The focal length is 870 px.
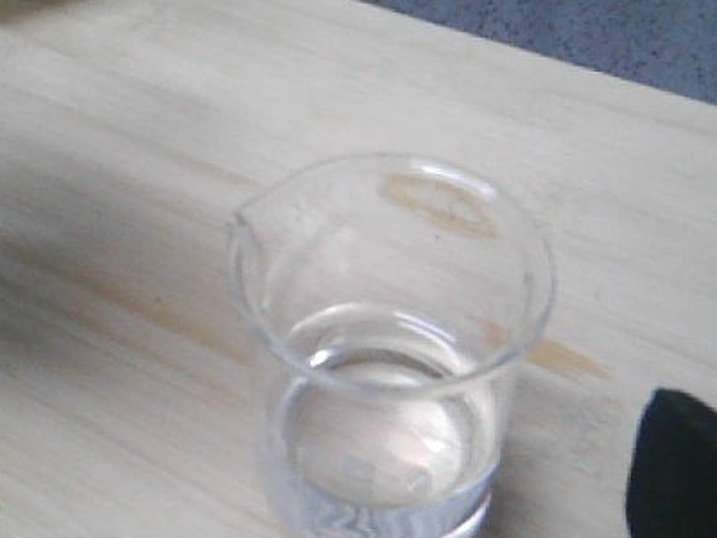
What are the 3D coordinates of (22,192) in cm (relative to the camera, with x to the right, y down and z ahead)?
(-8.9, -2.0, 22.9)

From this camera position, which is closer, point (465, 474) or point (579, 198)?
point (465, 474)

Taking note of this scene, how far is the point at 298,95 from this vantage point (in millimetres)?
263

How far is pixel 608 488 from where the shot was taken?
0.380ft

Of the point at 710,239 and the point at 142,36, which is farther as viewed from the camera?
the point at 142,36

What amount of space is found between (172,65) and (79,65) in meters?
0.029

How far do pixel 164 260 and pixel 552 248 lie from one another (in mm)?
96

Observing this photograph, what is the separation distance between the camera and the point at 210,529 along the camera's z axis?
16.5 centimetres

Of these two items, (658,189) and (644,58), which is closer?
(658,189)

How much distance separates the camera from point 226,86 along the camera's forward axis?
0.869ft

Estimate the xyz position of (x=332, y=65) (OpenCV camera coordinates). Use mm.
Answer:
(-8, -64, 274)

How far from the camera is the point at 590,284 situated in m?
0.212

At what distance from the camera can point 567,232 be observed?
0.224m

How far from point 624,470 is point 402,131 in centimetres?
15.6

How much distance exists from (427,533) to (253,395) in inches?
1.86

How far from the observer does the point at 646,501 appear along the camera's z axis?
0.105m

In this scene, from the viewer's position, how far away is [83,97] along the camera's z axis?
259 mm
